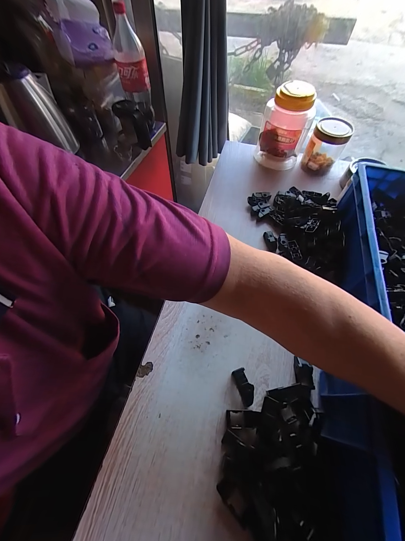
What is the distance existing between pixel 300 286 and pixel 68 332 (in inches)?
9.69

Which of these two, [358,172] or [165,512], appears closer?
[165,512]

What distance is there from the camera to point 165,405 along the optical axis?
32.2 centimetres

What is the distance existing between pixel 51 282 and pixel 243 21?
2.921 feet

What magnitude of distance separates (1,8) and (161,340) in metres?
0.88

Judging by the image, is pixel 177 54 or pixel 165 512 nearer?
pixel 165 512

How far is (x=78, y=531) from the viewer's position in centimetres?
25.1

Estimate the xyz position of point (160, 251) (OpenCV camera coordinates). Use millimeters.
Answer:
(-34, -15, 177)

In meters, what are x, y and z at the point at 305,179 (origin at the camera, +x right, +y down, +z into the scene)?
(0.284, -0.250, 0.592)

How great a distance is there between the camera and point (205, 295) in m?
0.20

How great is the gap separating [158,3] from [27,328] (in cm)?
103.8

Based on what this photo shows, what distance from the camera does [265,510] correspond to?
240mm

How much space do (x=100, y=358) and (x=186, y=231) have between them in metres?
0.23

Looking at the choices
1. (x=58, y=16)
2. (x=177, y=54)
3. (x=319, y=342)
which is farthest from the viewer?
(x=177, y=54)

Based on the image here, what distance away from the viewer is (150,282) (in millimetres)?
187

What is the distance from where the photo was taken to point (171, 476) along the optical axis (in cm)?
28.0

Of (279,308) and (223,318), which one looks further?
(223,318)

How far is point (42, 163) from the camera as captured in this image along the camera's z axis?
0.474ft

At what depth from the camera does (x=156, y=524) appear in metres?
0.26

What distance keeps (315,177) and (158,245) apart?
581mm

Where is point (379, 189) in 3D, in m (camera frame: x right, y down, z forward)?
(0.354, -0.163, 0.429)

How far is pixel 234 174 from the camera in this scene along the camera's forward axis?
22.63 inches

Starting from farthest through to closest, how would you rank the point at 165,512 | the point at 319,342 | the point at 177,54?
the point at 177,54 > the point at 165,512 > the point at 319,342
